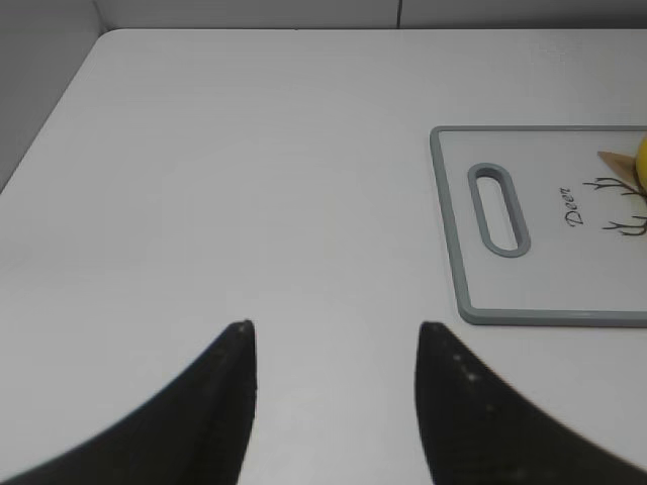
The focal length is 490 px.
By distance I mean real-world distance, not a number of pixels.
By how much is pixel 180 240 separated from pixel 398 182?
0.209m

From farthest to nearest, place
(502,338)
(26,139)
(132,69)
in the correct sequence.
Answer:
(132,69), (26,139), (502,338)

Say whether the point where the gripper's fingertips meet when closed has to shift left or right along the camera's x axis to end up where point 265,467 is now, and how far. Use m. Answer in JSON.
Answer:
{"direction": "left", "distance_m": 0.041}

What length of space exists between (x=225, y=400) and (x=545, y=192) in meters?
0.430

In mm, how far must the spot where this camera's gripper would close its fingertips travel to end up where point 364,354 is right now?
252

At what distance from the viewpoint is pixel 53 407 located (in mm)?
343

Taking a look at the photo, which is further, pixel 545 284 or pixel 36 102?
pixel 36 102

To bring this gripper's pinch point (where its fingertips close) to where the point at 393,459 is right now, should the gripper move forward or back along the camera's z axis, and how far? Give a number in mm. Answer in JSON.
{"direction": "forward", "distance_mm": 197}

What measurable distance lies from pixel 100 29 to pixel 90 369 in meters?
0.491

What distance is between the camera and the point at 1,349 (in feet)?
1.220

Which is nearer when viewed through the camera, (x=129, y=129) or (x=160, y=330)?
(x=160, y=330)

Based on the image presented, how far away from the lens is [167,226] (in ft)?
1.464

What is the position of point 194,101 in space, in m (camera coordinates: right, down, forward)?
(-0.150, -0.143, 0.566)

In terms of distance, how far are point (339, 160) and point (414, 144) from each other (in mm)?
81

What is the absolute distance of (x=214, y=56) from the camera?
2.055 ft

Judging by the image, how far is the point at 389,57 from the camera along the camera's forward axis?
2.023ft

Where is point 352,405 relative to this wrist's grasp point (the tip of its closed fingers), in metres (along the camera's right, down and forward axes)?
(0.015, 0.089, 0.219)

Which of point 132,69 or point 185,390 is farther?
point 132,69

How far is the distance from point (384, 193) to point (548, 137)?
0.600 ft

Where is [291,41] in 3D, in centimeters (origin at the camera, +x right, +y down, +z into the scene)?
(-4.5, -23.9, 64.4)

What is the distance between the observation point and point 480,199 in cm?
45.4

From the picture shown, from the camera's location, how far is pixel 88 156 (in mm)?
508

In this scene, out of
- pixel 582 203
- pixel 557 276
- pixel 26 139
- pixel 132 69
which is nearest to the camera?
pixel 557 276

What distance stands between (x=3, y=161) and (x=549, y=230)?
1.670 feet

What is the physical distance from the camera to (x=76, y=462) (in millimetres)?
65

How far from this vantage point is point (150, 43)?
64.7 cm

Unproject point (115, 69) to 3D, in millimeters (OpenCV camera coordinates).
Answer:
(-257, -192, 610)
